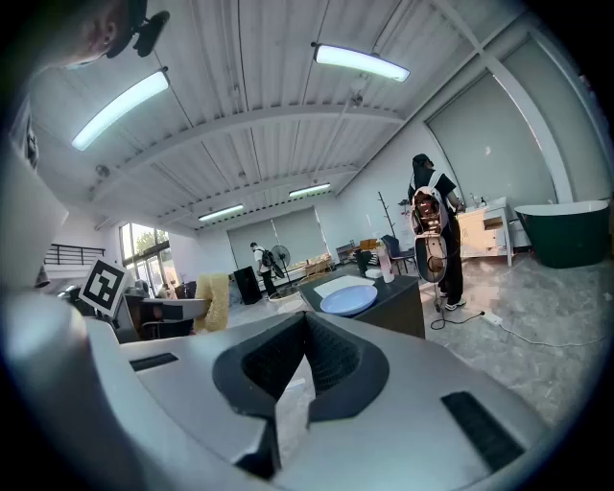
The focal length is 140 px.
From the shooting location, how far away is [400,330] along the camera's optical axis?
0.52 m

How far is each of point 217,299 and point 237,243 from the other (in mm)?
4973

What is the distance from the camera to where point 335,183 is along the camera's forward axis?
4.65 m

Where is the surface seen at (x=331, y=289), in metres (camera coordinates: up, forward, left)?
(-0.317, 0.942, -0.166)

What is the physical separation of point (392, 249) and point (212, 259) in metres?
5.22

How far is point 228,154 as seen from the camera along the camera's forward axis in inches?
80.06

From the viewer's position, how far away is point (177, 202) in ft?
8.48

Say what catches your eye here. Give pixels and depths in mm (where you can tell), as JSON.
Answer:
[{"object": "person", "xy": [452, 247]}, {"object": "plate", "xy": [347, 298], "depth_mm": 650}]

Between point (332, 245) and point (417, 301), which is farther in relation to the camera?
point (332, 245)

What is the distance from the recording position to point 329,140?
95.26 inches

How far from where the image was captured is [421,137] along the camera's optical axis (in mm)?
1955

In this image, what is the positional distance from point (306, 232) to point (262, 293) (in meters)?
2.54

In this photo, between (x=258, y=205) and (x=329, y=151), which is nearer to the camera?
(x=329, y=151)

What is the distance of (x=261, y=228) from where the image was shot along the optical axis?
15.650ft

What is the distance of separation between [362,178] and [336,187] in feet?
3.79

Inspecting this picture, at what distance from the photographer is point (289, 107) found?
1483mm

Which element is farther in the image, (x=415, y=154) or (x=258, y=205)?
(x=258, y=205)

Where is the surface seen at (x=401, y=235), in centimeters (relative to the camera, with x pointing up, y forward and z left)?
(15.1, 289.5, -210.8)
